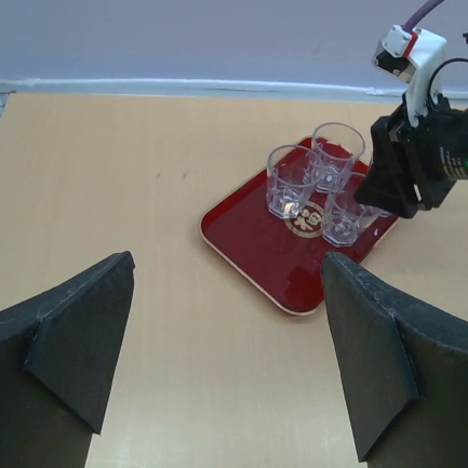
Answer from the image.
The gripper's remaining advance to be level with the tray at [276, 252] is 18.9 centimetres.
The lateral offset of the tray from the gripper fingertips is 4.3 centimetres right.
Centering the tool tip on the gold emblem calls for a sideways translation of 7.9 centimetres right.
